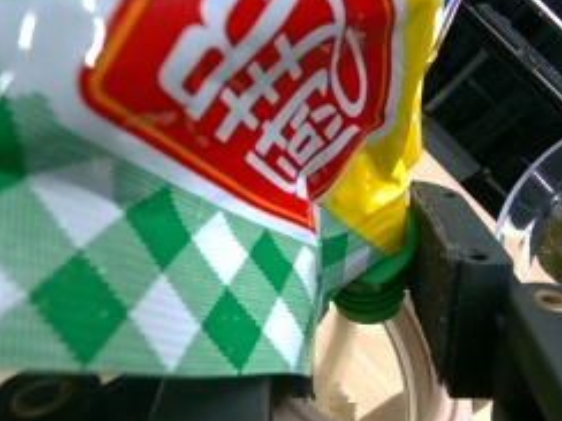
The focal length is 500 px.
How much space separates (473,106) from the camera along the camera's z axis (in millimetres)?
1977

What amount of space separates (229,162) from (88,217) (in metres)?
0.018

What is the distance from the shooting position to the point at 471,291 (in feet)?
0.250

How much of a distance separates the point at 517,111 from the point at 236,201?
2113 millimetres

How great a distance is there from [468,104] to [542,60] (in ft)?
1.339

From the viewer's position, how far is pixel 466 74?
1.643 meters

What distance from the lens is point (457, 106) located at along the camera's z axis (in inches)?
73.25

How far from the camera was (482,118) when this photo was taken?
1.983 metres

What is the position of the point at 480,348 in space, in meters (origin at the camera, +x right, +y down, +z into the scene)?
(0.032, 0.022, 0.079)

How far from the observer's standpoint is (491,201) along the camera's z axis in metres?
1.305

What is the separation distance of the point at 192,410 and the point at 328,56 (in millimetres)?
42

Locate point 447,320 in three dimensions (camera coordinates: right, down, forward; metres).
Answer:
(0.027, 0.018, 0.079)

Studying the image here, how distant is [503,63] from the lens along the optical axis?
1148mm

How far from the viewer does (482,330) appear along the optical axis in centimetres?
7.8
